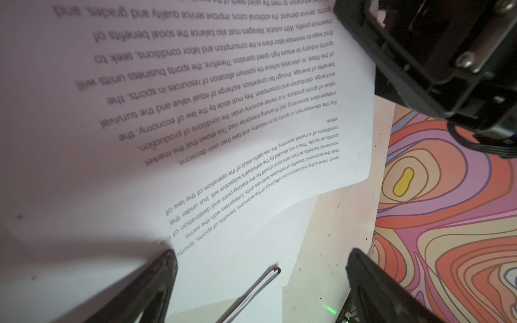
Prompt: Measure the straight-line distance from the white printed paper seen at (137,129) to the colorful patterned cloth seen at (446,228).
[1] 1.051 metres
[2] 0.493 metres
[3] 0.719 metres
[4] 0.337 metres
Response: [3]

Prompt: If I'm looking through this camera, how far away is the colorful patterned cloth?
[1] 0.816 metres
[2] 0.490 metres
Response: [2]

